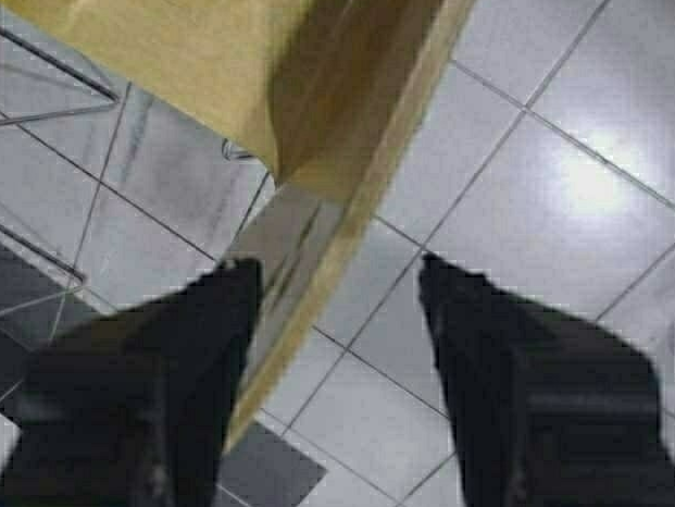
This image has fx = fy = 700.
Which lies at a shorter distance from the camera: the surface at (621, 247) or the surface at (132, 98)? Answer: surface at (621, 247)
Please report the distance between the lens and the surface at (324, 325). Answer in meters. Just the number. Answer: 1.282
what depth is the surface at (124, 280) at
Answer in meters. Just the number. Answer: 1.385
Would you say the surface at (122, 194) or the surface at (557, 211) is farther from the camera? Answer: surface at (122, 194)
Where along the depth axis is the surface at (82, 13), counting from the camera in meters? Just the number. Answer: 0.619
